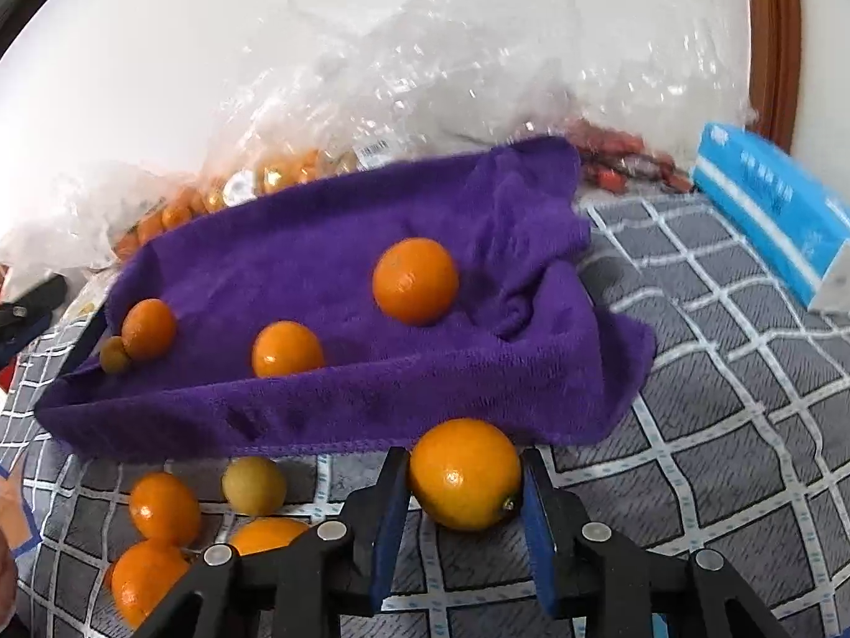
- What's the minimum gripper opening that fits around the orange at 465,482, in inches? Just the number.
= 1.3
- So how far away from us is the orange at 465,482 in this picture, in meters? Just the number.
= 0.099
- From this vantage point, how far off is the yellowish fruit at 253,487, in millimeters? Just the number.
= 117
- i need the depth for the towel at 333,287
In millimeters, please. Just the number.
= 209
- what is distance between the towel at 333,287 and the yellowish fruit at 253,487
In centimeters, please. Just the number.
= 12.6
